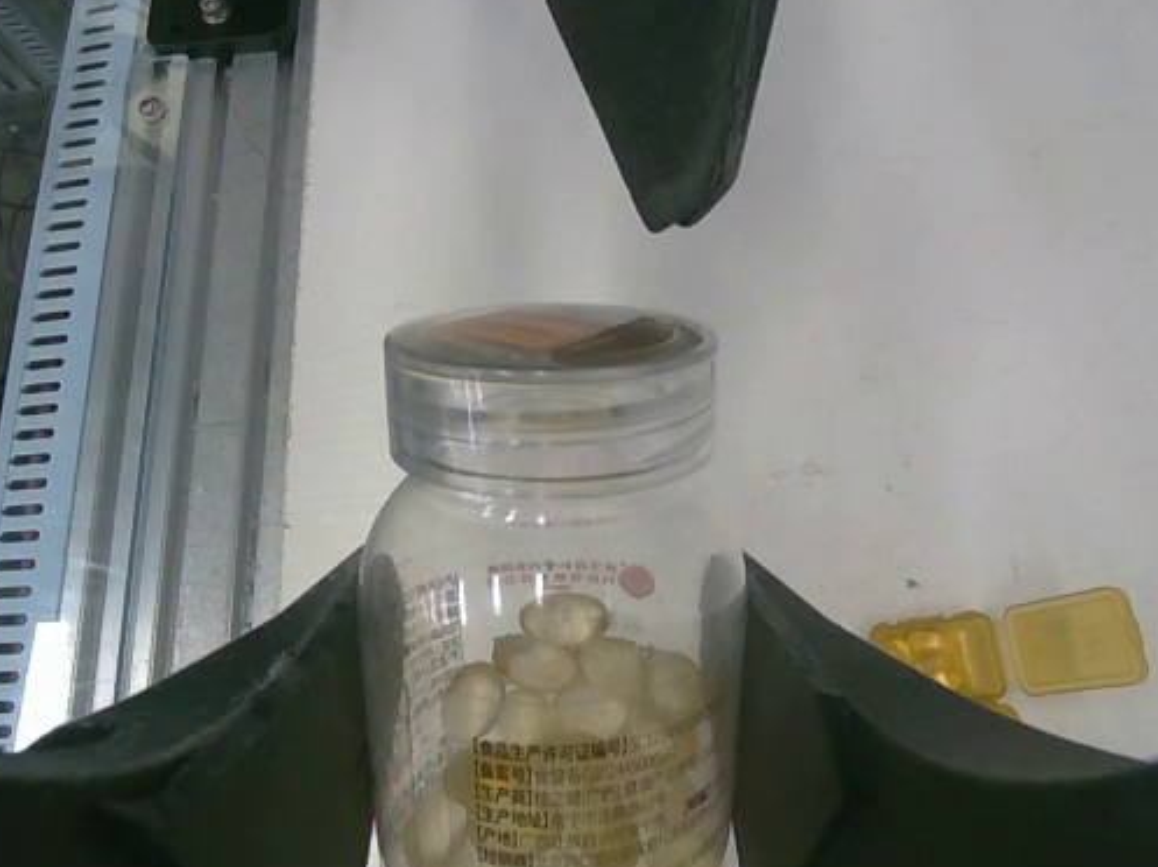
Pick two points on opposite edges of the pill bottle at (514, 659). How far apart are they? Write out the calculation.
Physical size: about 4.7 cm
Edge pixels: (362, 659), (739, 659)
Size in pixels = 739 - 362 = 377 px
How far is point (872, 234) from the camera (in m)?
0.362
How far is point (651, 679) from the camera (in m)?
0.100
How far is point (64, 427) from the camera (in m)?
0.374
